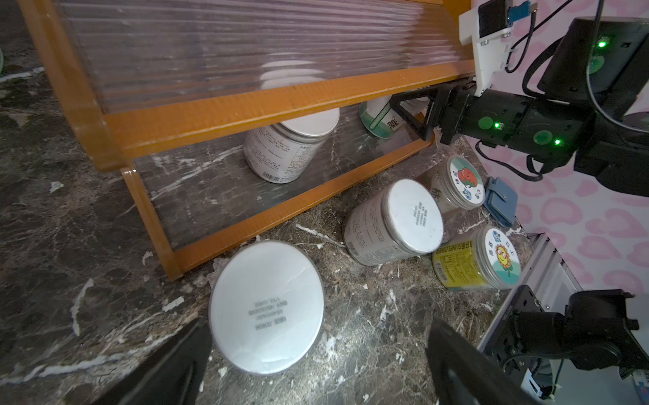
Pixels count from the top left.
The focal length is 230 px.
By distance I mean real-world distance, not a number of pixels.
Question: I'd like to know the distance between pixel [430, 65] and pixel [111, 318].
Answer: 41.0 centimetres

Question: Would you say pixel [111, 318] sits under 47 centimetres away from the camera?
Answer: yep

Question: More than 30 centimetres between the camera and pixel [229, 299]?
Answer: nope

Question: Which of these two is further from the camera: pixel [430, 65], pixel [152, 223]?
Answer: pixel [430, 65]

